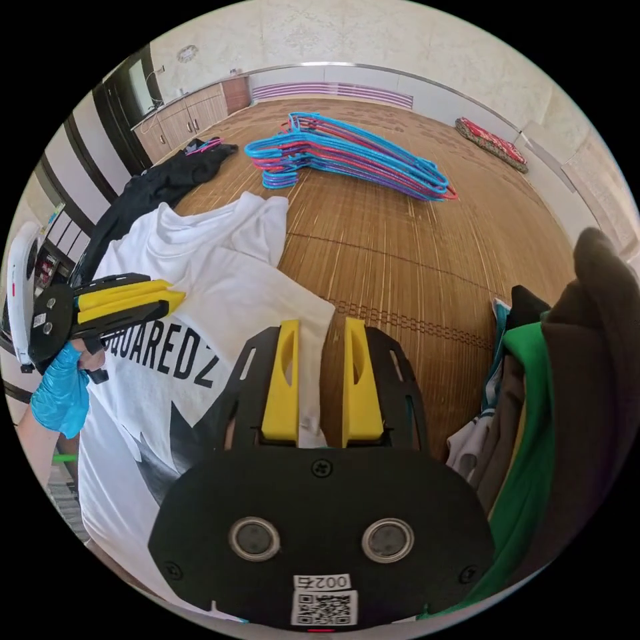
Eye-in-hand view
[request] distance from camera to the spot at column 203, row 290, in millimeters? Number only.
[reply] 192
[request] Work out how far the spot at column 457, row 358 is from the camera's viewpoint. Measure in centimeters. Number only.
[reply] 18.1
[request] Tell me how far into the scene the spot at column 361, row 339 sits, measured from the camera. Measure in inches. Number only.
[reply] 3.9
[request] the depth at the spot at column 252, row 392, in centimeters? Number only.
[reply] 7.1
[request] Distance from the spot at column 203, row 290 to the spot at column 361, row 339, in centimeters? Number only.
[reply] 19.1
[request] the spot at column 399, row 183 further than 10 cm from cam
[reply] Yes
